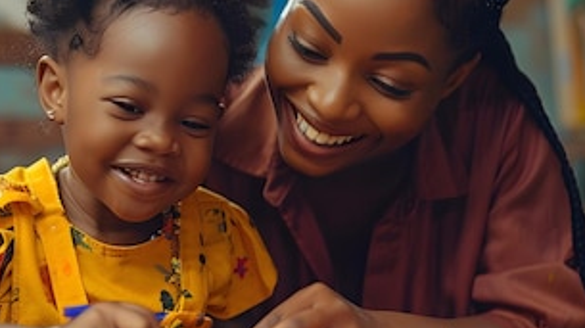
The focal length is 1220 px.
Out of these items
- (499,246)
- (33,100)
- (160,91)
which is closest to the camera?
(160,91)

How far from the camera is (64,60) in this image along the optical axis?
4.23 feet

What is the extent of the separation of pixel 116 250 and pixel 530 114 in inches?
23.1

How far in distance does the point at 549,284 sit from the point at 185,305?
415mm

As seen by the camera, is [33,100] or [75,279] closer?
[75,279]

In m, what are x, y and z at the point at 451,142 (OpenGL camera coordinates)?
(0.20, 0.03, -1.53)

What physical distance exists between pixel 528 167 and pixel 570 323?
234 mm

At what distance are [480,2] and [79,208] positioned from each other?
505 mm

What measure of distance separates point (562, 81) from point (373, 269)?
2312mm

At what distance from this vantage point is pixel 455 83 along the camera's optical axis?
4.70 ft

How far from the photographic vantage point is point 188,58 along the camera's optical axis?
47.8 inches

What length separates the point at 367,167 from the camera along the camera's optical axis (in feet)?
5.02

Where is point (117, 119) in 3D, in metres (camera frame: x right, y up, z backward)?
(-0.17, 0.04, -1.20)

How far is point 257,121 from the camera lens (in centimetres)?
152

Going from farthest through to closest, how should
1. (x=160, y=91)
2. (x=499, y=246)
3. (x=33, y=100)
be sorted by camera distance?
(x=33, y=100) > (x=499, y=246) > (x=160, y=91)

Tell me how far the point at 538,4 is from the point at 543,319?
2.63 m

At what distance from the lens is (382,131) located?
4.39 feet

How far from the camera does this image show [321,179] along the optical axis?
4.94 ft

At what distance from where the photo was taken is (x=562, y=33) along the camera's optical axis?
3686 millimetres

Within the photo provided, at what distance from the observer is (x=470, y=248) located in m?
1.49

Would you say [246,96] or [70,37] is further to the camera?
[246,96]

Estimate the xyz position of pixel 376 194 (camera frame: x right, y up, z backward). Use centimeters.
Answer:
(11, -4, -154)

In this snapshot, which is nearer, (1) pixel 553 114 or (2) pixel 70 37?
(2) pixel 70 37
